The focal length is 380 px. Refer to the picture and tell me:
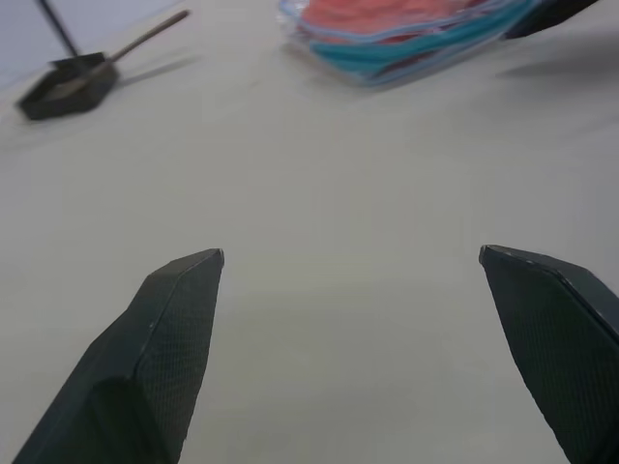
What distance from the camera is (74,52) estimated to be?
47.0 cm

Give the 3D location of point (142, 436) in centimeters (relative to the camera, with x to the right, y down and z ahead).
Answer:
(-2.7, 3.3, 6.1)

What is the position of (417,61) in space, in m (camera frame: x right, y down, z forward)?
(0.091, -0.145, 0.319)

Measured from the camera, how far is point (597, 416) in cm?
6.2

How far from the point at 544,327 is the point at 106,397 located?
0.261 ft

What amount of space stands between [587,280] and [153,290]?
0.081m

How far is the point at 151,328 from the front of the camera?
2.46 inches

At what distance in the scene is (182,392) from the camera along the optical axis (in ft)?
0.234

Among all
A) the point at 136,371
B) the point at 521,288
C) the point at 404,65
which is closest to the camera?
the point at 136,371

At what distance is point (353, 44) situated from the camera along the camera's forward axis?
1.012 feet

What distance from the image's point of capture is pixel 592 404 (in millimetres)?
63

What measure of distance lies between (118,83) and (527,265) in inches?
21.32

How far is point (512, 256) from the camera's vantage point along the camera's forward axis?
0.086 m

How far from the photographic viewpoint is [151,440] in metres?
0.062

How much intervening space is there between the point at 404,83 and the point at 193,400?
0.327 m

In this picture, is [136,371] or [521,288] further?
[521,288]

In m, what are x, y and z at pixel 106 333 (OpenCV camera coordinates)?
(-0.034, 0.017, 0.063)

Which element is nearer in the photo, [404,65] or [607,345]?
[607,345]

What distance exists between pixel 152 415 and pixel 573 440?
0.073 meters

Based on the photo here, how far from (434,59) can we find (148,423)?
13.58 inches

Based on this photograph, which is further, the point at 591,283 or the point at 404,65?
the point at 404,65

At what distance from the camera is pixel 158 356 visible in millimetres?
63

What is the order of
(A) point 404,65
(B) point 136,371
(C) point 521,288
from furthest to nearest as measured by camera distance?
(A) point 404,65
(C) point 521,288
(B) point 136,371
